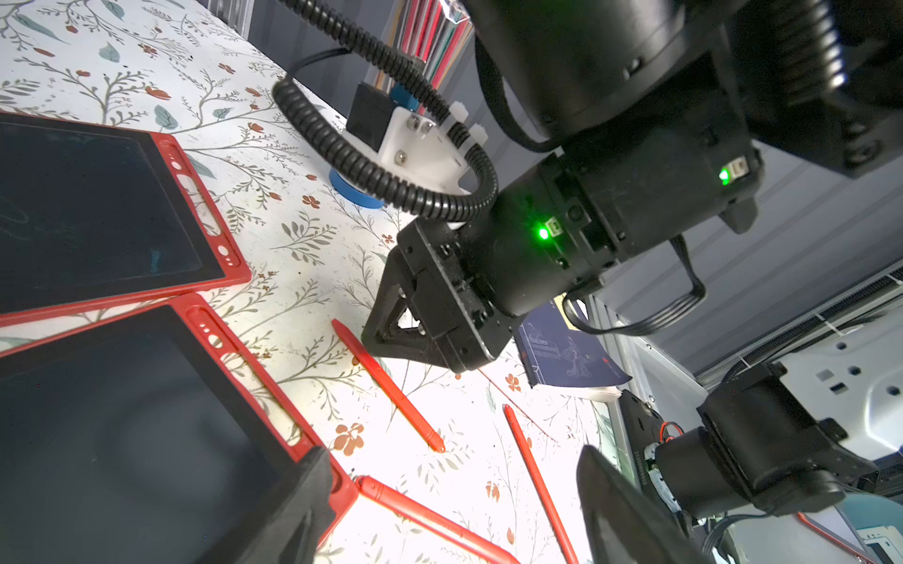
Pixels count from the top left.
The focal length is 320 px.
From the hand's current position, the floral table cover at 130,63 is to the left.
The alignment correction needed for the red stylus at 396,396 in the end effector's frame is 3.7 cm to the left and 7.5 cm down.
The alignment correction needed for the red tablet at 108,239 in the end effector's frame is 18.9 cm to the left and 2.8 cm up.
